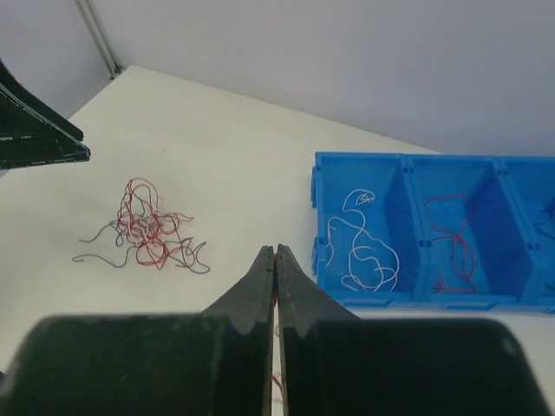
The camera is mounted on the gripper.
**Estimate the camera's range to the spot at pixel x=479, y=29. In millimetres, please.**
518

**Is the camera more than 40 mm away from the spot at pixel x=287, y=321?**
yes

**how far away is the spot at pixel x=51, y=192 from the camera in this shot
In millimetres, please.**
671

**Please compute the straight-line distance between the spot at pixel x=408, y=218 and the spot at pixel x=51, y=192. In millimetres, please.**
674

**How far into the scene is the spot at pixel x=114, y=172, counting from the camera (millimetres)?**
698

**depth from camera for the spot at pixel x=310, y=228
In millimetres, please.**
619

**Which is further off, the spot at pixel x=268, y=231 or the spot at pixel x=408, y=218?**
spot at pixel x=268, y=231

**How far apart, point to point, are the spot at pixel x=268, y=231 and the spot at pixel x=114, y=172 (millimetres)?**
353

